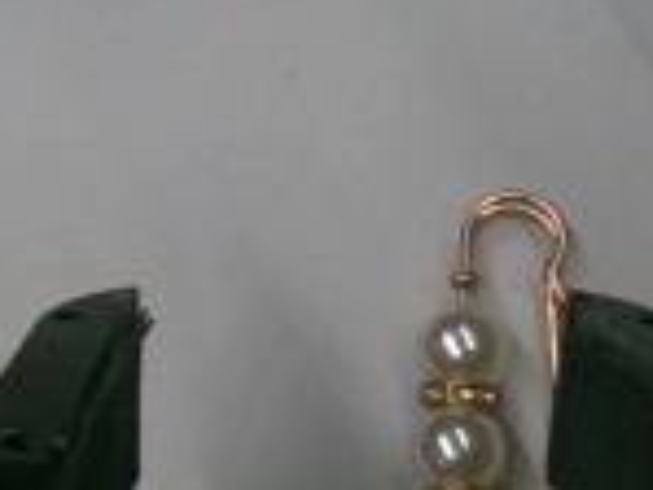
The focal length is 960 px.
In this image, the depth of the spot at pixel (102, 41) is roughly 6 in.
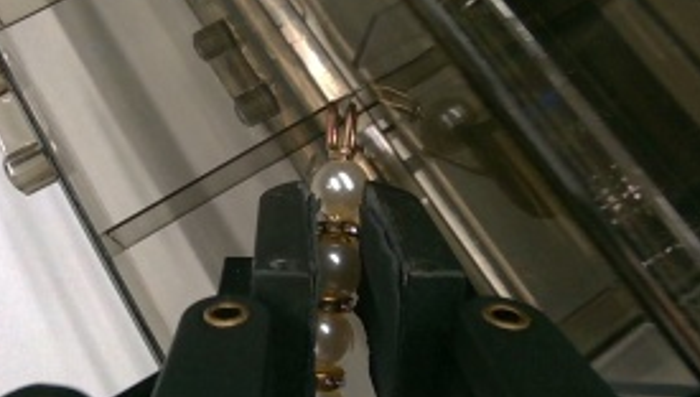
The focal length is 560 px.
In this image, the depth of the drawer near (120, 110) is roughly 7 in.
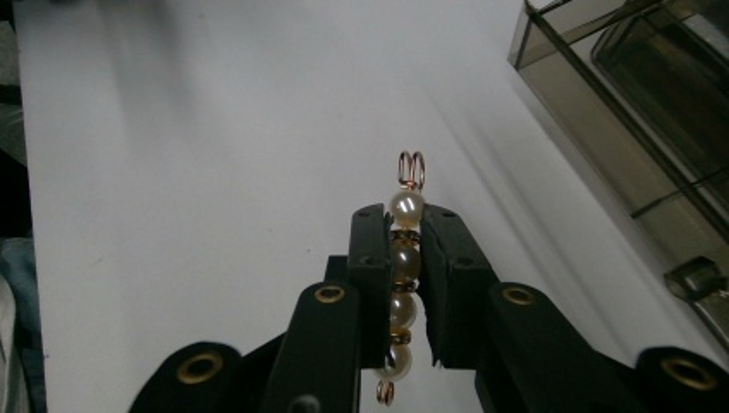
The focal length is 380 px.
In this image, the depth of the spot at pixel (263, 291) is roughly 7 in.
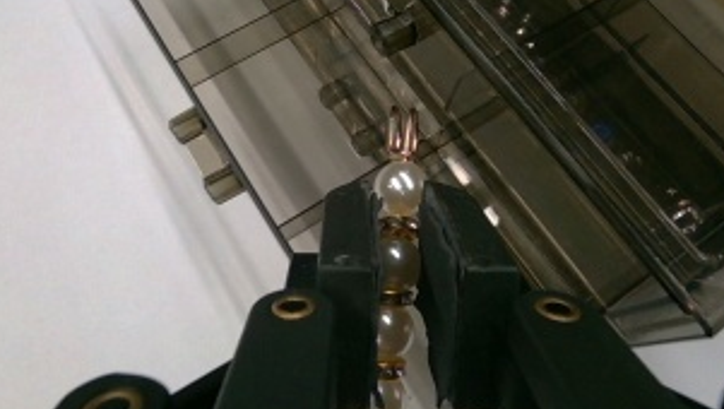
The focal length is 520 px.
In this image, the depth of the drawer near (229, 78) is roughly 9 in.
